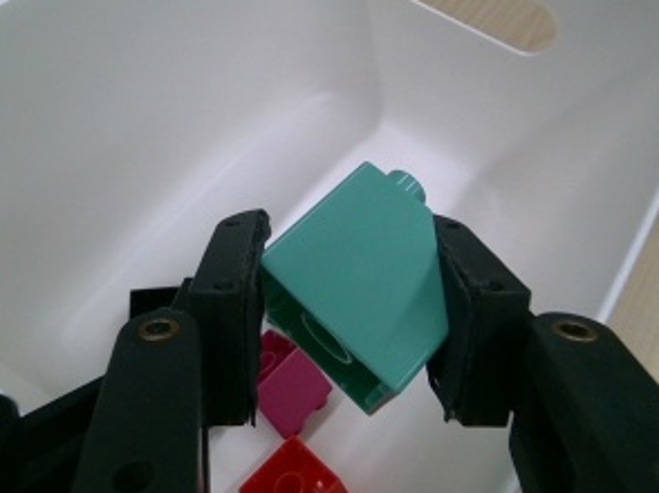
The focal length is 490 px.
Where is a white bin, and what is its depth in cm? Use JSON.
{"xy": [101, 128], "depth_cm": 20.5}
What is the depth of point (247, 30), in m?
0.250
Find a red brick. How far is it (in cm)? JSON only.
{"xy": [294, 476], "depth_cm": 19.7}
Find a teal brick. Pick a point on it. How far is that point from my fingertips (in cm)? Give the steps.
Where the fingertips would meet: at (339, 261), depth ≈ 11.4 cm
Teal brick: at (357, 281), depth ≈ 8.9 cm
Forward = object depth - fingertip depth = 8.9 - 11.4 = -2.5 cm
Right of the fingertips ≈ 0.1 cm
Down from the fingertips ≈ 0.2 cm
Straight-line distance = √(forward² + right² + down²) = √((-2.5)² + 0.1² + 0.2²) = 2.5 cm
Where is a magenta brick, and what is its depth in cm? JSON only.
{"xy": [294, 377], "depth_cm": 20.9}
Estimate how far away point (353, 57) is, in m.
0.295
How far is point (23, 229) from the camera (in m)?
0.197
